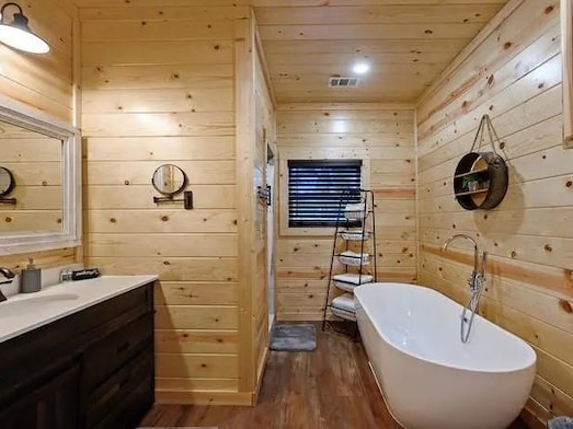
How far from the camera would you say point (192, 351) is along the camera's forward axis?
2601 millimetres

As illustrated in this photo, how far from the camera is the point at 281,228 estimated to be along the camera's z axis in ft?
14.4

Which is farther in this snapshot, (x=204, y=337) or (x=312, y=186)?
(x=312, y=186)

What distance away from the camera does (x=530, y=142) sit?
7.02 feet

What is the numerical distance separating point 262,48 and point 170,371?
2543 millimetres

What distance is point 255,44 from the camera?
108 inches

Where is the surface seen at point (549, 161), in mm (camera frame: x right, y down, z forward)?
(1438, -290, 1980)

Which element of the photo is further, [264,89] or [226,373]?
[264,89]

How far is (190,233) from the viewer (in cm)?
262

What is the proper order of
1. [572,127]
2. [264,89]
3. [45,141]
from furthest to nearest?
[264,89] > [45,141] > [572,127]

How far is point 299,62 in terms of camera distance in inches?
131

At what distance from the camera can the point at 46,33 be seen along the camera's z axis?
237 centimetres

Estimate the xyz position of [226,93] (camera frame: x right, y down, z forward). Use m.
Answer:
(-0.41, -0.83, 2.60)

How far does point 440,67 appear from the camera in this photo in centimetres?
338

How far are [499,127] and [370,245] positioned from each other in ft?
6.92

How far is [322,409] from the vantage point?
8.12 ft

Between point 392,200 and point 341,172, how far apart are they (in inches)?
27.3

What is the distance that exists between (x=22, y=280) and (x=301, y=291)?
9.35 feet

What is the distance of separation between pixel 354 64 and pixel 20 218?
9.08 ft

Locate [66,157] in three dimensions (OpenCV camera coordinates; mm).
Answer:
(-1416, -371, 2483)

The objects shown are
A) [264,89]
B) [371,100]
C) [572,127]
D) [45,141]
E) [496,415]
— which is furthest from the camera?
[371,100]

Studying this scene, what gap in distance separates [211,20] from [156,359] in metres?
2.36

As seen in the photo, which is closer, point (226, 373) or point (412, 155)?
point (226, 373)
